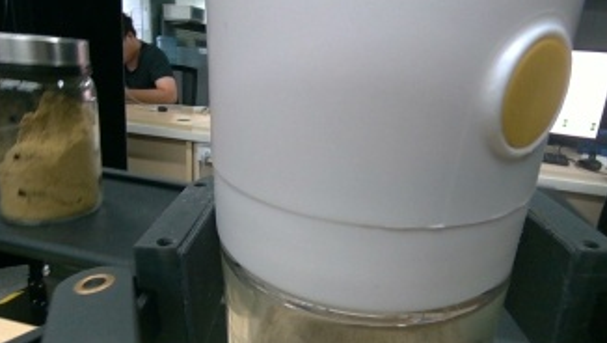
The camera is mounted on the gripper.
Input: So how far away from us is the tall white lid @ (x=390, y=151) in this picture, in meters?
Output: about 0.05 meters
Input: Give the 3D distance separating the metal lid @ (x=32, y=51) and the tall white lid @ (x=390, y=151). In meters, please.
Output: about 0.23 meters
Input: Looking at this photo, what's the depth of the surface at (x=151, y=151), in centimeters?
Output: about 176 centimeters
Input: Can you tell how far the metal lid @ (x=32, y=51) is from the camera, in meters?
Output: about 0.21 meters
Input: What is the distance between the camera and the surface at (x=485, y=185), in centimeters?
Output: about 6 centimeters
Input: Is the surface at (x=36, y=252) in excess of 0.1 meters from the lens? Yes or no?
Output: yes
